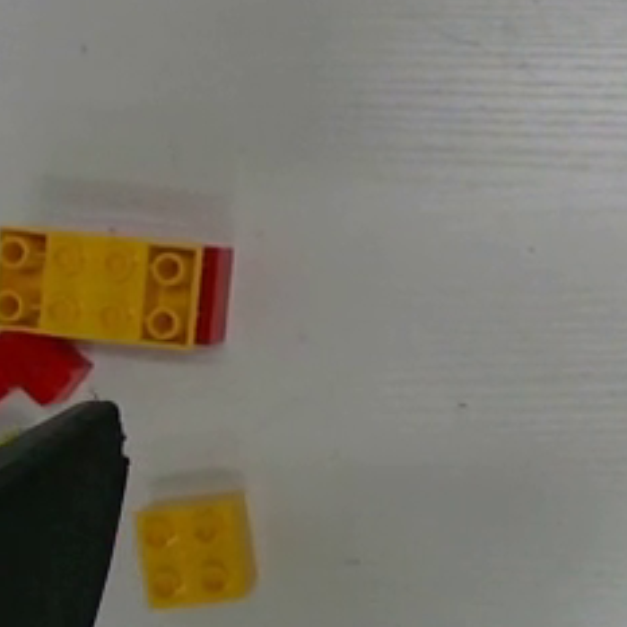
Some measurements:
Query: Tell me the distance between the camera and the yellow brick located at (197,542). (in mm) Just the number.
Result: 333
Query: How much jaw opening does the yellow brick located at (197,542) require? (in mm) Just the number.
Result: 35
